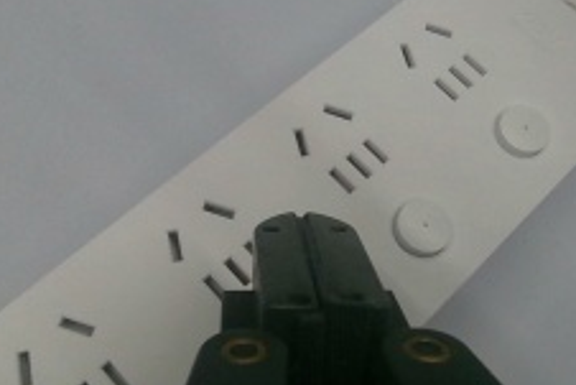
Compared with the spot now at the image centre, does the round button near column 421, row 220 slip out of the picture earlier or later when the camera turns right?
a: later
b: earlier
a
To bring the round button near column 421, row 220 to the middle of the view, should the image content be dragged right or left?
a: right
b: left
b
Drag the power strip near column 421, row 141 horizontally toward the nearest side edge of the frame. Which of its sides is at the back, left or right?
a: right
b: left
b
